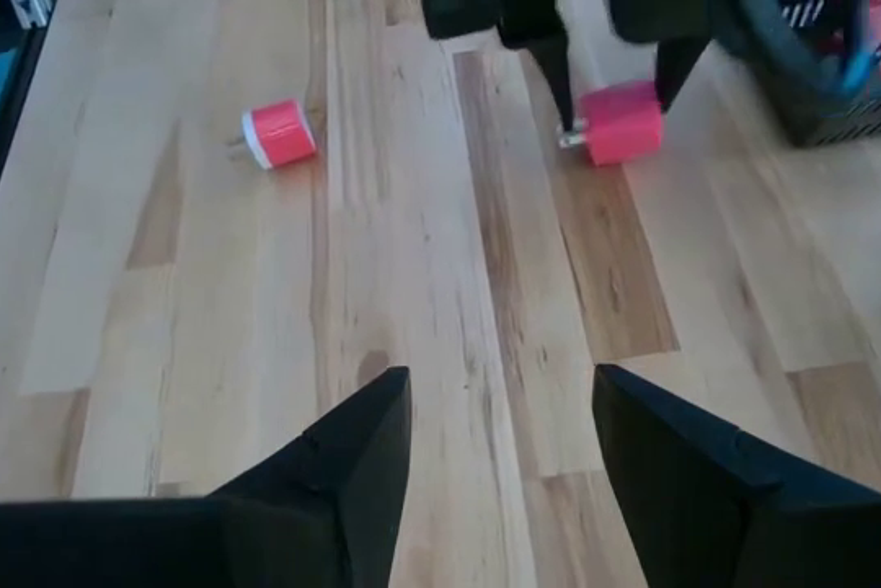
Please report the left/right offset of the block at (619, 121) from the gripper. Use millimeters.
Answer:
right 72 millimeters
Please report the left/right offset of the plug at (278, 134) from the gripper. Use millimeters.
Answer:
left 122 millimeters
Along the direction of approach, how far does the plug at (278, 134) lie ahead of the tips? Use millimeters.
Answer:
232 millimeters
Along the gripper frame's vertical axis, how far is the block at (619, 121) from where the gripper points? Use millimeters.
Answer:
up 45 millimeters
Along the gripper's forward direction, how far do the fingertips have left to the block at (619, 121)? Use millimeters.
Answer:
203 millimeters
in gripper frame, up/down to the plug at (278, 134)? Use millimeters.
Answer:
up 36 millimeters
